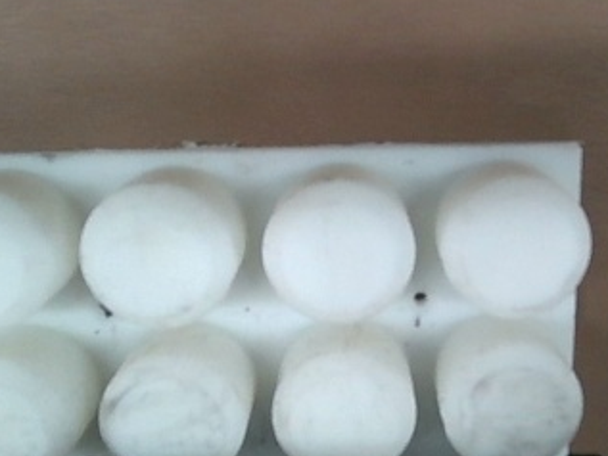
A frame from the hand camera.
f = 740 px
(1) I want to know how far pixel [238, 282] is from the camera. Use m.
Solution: 0.14 m or so.
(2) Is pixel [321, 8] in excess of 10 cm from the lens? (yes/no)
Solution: Yes.
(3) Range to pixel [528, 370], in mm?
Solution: Looks like 125 mm.
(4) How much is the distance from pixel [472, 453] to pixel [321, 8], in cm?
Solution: Around 9 cm, point to point.
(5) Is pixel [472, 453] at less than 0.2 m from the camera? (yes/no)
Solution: Yes.
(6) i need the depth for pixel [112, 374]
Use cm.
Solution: Pixel [112, 374] sits about 15 cm away.
